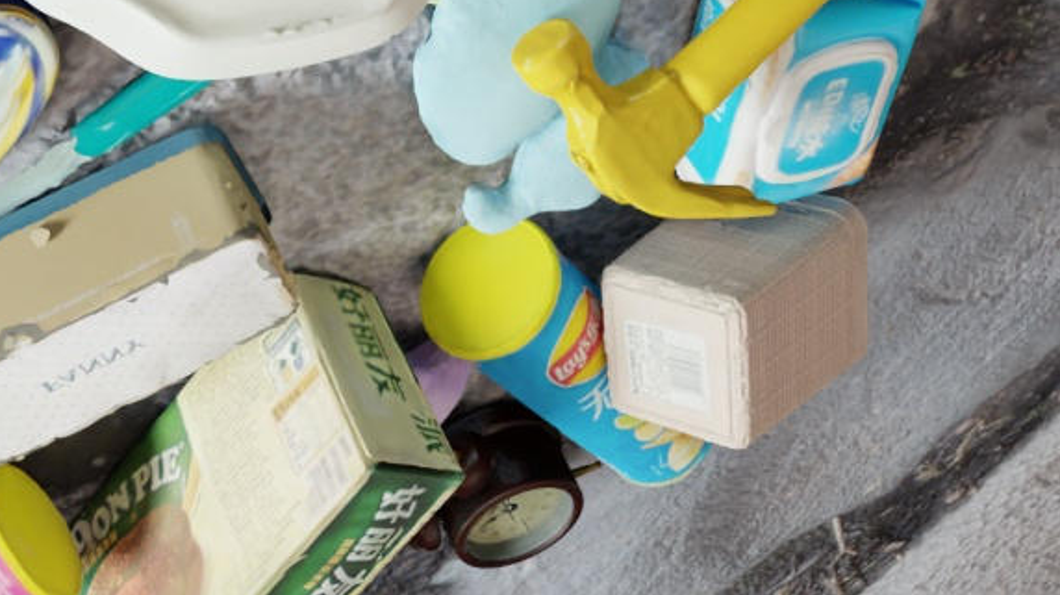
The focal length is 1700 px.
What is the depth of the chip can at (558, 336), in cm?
85.9
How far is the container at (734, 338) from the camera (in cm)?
81.5
